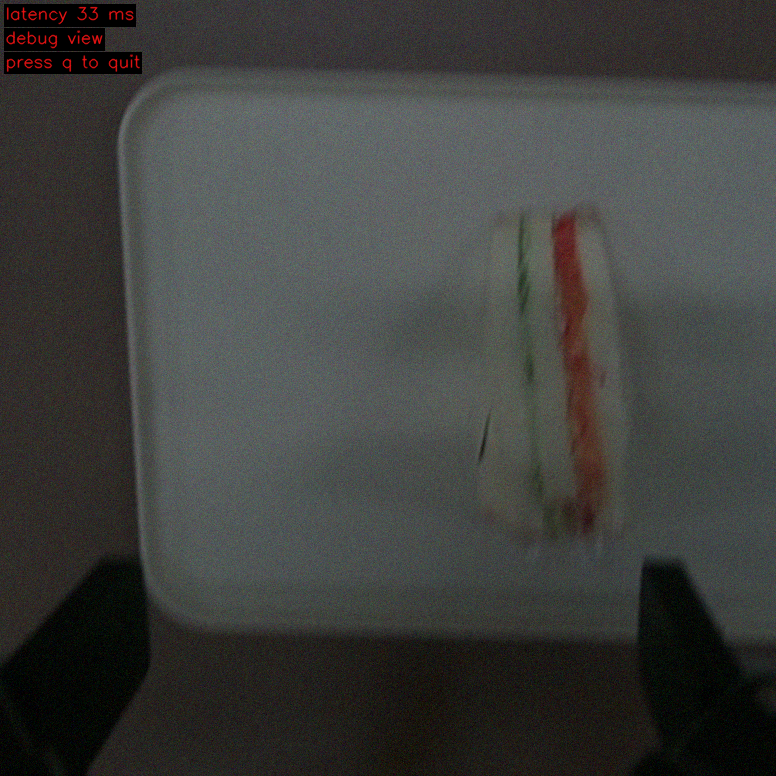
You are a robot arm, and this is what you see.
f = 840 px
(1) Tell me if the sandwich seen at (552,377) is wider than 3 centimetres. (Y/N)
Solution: Y.
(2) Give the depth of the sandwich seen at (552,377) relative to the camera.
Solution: 32.9 centimetres.
